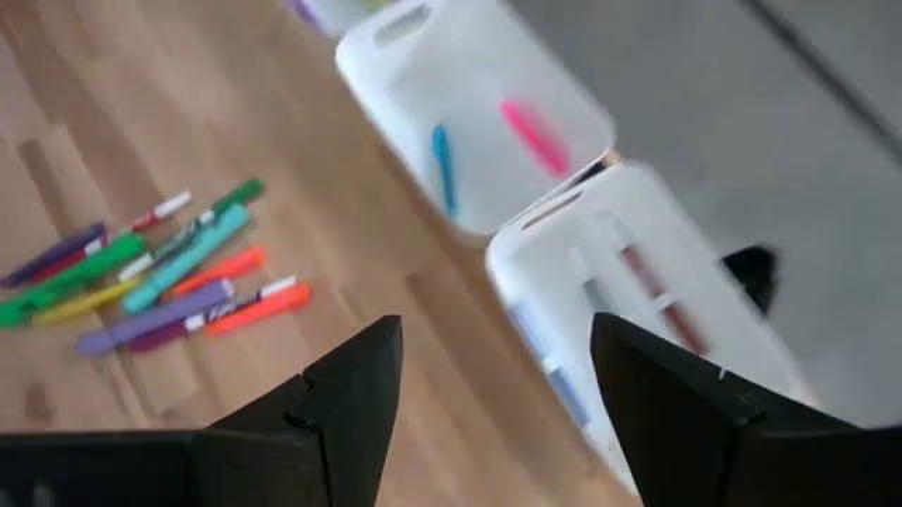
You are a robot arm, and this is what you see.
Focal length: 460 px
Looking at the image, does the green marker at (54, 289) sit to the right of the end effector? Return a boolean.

False

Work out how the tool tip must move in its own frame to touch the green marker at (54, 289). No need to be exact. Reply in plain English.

The TCP reaches the green marker at (54, 289) after a tool-frame translation of 13 in to the left, 4 in down and 9 in forward.

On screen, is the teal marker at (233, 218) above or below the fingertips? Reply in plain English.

In the image, the teal marker at (233, 218) is above the fingertips.

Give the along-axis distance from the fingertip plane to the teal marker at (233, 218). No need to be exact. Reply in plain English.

Approximately 11 in.

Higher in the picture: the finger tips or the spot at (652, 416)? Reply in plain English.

The finger tips are higher in the picture.

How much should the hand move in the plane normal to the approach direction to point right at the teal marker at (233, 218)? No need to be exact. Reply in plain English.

To center the teal marker at (233, 218) on the tool axis, the gripper moves 8 in to the left and 2 in down.

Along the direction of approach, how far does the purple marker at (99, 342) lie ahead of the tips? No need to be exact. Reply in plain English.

Around 8 in to go.

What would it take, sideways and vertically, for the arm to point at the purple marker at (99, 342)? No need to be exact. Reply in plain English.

Adjust 11 in to the left and 5 in down.

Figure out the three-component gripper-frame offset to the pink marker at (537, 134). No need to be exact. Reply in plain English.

2 in to the right, 1 in up and 13 in forward in the gripper frame.

